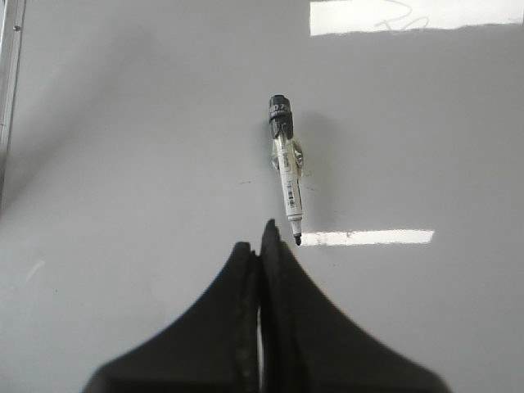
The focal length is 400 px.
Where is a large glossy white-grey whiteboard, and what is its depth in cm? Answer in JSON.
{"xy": [141, 172], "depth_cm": 38.1}
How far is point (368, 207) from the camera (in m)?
0.365
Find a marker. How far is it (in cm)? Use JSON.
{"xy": [288, 161], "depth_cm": 35.0}
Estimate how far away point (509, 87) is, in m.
0.388
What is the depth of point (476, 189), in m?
0.365
